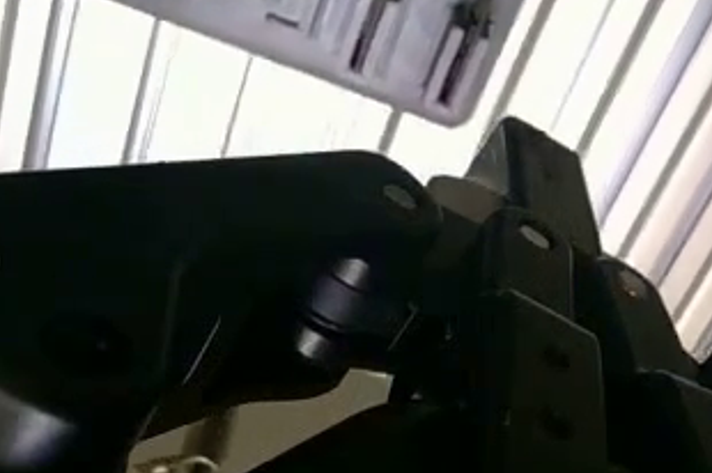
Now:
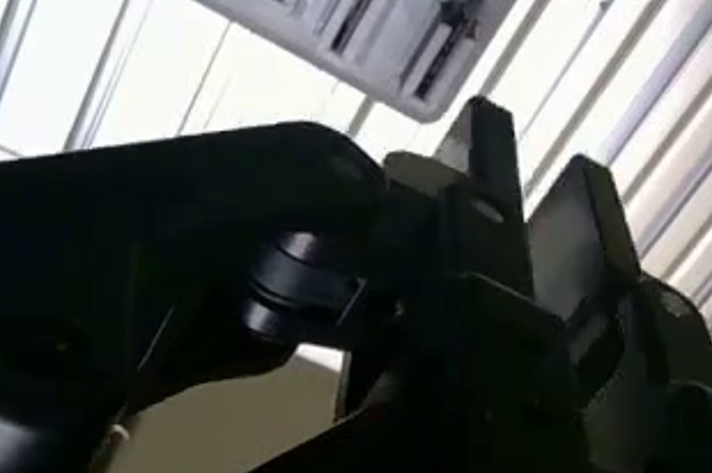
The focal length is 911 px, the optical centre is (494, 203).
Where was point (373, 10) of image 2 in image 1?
[385, 23]
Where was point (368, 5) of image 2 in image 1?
[380, 19]
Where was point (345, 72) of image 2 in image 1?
[368, 88]
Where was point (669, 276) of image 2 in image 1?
out of view
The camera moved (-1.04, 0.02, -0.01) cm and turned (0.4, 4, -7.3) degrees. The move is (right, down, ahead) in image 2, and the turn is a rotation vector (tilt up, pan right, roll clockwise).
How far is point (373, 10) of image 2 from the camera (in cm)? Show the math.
Same point in image 1: (385, 23)
Lens distortion: small
Without the rotation = (385, 23) rotated by (-0.4, -4, 7.3) degrees = (344, 11)
Shift in x = 344 - 373 = -29 px
Pixels from centre = 344 - 494 = -150 px
Depth = (focal length * move right - pixels from centre * move ahead) / shift = (911 * (-1.04) - (-150) * (-0.01)) / (-29) = (-947.44 - 1.5) / (-29) = -948.94 / (-29) = 32.7 cm
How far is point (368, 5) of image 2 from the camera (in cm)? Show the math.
Same point in image 1: (380, 19)
Lens distortion: small
Without the rotation = (380, 19) rotated by (-0.4, -4, 7.3) degrees = (339, 7)
Shift in x = 339 - 368 = -29 px
Pixels from centre = 339 - 494 = -155 px
Depth = (focal length * move right - pixels from centre * move ahead) / shift = (911 * (-1.04) - (-155) * (-0.01)) / (-29) = (-947.44 - 1.55) / (-29) = -948.99 / (-29) = 32.7 cm
